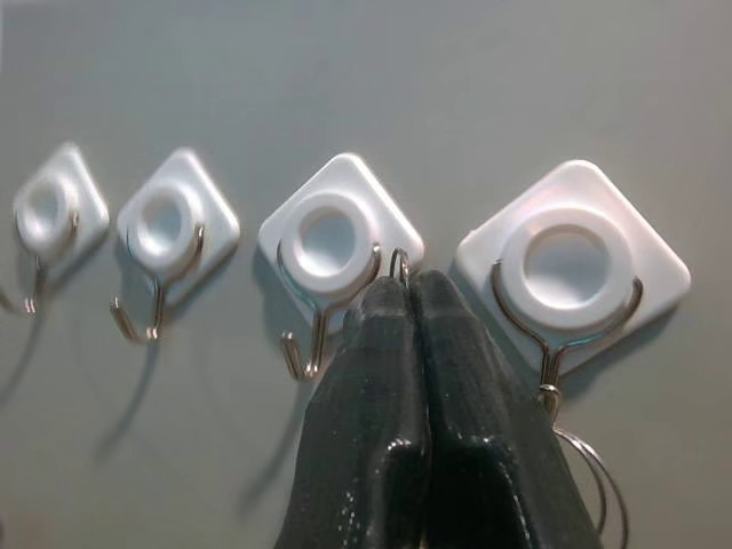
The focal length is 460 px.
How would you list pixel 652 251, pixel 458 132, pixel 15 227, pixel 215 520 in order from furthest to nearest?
pixel 15 227 → pixel 215 520 → pixel 458 132 → pixel 652 251

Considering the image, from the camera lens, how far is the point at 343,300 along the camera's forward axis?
12.9cm

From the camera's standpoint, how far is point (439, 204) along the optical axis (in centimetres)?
12.4

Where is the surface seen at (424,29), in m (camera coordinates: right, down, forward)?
(0.016, -0.066, 0.129)

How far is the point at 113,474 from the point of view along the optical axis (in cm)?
17.1

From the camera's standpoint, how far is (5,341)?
197mm

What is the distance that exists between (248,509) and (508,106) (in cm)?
14.1

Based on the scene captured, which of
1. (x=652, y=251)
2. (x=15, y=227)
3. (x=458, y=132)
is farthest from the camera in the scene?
(x=15, y=227)

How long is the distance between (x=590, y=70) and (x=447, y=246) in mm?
54

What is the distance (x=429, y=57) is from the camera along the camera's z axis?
0.128 metres

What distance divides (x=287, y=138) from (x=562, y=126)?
0.261 ft

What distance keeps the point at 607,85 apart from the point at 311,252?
86mm

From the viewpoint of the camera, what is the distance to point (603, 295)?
0.100 m

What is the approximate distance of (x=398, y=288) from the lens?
8.9cm

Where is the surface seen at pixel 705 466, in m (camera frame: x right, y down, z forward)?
(0.072, 0.042, 0.099)

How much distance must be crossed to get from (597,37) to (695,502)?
4.21 inches

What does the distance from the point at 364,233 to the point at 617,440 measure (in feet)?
0.255

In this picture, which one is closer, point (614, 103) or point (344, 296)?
point (614, 103)

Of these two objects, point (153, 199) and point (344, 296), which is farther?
point (153, 199)

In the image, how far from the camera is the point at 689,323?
0.100 m

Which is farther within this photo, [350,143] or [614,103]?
[350,143]

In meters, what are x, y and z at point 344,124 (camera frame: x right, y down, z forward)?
(-0.007, -0.043, 0.138)

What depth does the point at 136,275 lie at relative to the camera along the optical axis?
17.0cm
